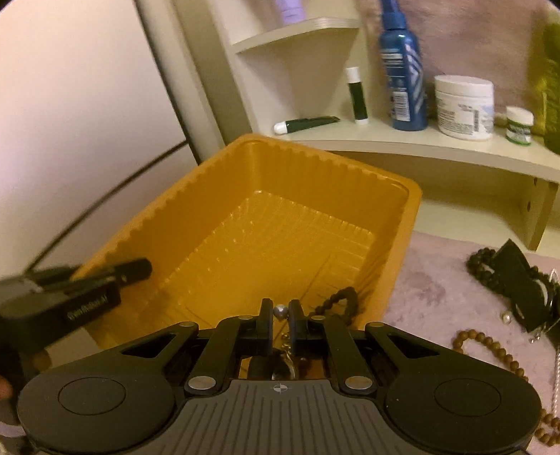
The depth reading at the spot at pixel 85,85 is 11.6 inches.
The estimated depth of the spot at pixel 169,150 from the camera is 17.9 inches.
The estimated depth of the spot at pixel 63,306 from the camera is 4.0 inches.
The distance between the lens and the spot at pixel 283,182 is 12.3 inches.
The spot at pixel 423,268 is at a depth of 8.8 inches.
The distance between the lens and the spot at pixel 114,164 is 14.7 inches.
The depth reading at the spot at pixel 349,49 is 10.8 inches.
